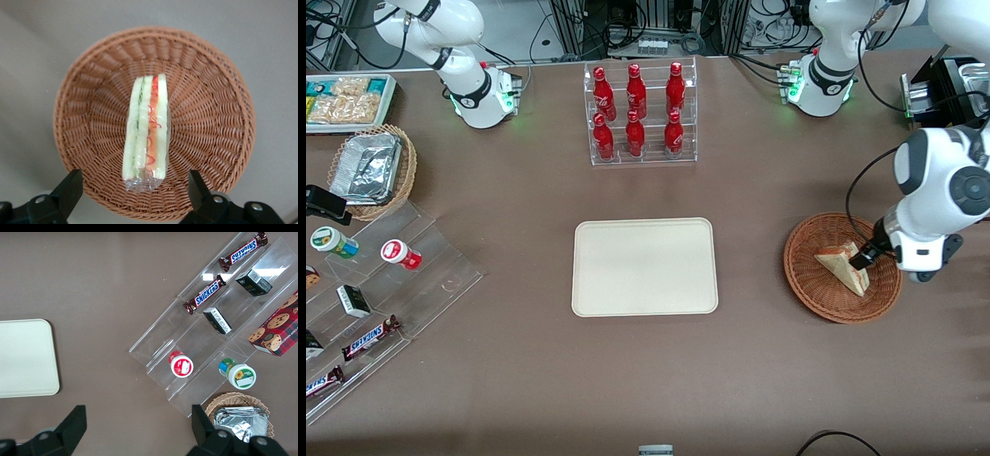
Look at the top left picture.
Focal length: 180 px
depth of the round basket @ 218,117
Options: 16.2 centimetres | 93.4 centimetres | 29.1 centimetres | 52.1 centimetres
29.1 centimetres
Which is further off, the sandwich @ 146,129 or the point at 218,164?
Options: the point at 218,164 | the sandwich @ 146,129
the point at 218,164
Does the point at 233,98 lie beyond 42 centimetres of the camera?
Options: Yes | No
No
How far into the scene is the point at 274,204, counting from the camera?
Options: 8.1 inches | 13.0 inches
13.0 inches
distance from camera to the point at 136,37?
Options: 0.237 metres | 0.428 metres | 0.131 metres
0.237 metres
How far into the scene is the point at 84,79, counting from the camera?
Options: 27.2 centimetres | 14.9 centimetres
27.2 centimetres
